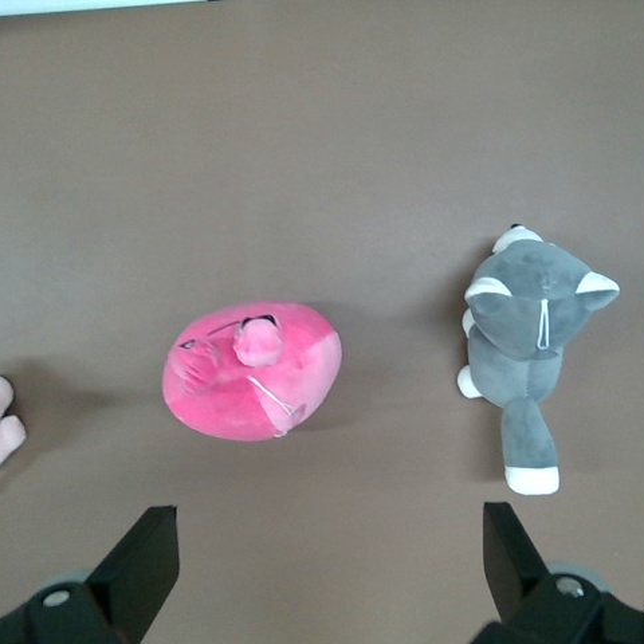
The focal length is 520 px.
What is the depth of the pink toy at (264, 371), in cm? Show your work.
Real size ≈ 16.2 cm
Opposite edges: (164, 371), (338, 371)
Apparent size = 338 − 164 = 174 px
Distance from the camera = focal length × real size ÷ apparent size = 520 × 16.2 ÷ 174 = 48.4 cm
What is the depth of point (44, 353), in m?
0.643
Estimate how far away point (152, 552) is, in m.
0.132
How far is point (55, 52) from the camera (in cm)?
62.1
